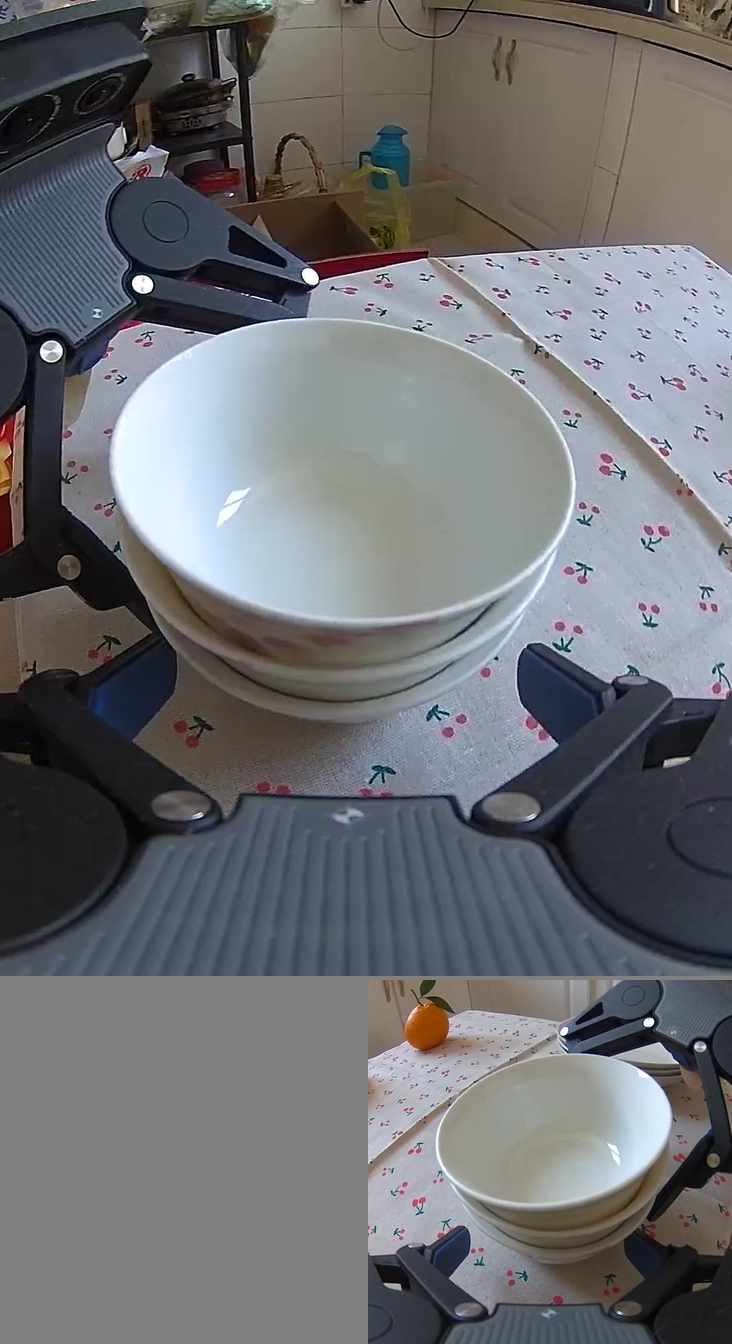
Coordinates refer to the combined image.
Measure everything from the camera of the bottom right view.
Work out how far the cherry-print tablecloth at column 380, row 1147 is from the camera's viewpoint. about 0.244 meters
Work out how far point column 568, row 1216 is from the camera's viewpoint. about 0.092 meters
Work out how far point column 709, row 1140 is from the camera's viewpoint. about 0.120 meters
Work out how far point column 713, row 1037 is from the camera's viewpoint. about 0.121 meters
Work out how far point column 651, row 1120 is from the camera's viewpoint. about 0.119 meters
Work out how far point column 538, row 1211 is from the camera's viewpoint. about 0.088 meters
